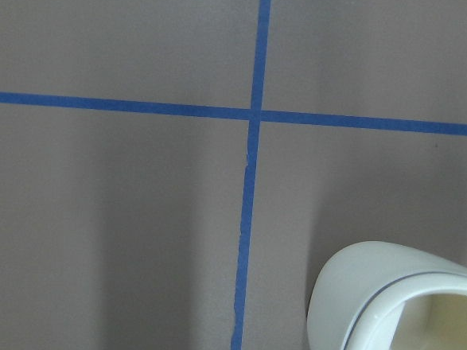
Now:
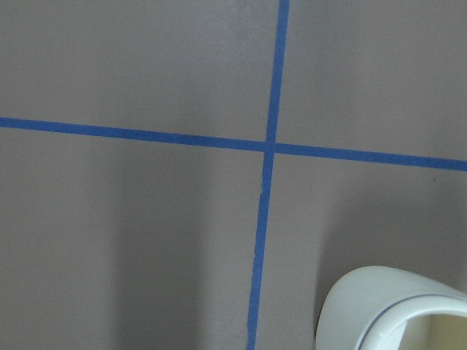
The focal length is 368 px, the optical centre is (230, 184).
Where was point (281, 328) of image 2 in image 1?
[270, 309]
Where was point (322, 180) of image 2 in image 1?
[313, 150]
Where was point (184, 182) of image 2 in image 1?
[162, 155]
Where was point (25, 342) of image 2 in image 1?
[0, 329]
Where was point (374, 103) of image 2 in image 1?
[370, 62]
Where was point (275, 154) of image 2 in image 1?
[261, 123]
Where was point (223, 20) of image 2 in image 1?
out of view
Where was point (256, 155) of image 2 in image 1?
[240, 124]
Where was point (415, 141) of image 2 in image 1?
[415, 104]
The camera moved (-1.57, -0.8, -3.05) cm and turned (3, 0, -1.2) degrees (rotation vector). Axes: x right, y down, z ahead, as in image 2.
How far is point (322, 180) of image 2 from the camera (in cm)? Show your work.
Match in image 1: (313, 150)
Lens distortion: small
With the camera's turn undone = (313, 150) rotated by (-3, 0, 1.2) degrees = (313, 171)
Disparity in x = 313 - 322 = -9 px, too small to triangulate
Depth ≈ 36.8 cm
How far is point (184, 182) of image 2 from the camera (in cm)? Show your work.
Match in image 1: (162, 155)
Lens distortion: small
With the camera's turn undone = (162, 155) rotated by (-3, 0, 1.2) degrees = (163, 173)
Disparity in x = 163 - 184 = -21 px
Pixels from centre = 163 - 230 = -67 px
Depth = (focal length * move right - pixels from centre * move ahead) / disparity = (368 * (-1.57) - (-67) * (-3.05)) / (-21) = (-577.76 - 204.35) / (-21) = -782.11 / (-21) = 37.2 cm
